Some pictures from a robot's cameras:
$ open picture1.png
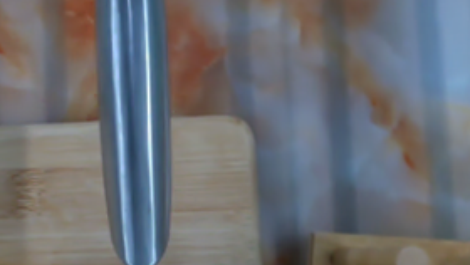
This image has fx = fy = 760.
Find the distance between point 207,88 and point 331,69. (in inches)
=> Approximately 2.1 in
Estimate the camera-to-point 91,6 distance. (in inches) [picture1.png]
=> Approximately 13.1 in
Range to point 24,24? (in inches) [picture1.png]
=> Approximately 12.9 in
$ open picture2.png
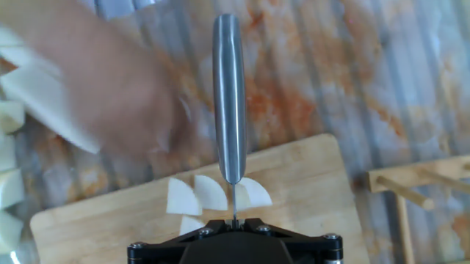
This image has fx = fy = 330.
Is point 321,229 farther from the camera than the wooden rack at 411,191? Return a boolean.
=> True
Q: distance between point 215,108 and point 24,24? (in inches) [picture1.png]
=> Approximately 3.6 in
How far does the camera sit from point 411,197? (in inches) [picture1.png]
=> Approximately 12.8 in
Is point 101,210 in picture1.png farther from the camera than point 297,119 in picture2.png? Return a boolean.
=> False
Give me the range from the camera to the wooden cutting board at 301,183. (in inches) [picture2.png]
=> Approximately 13.4 in
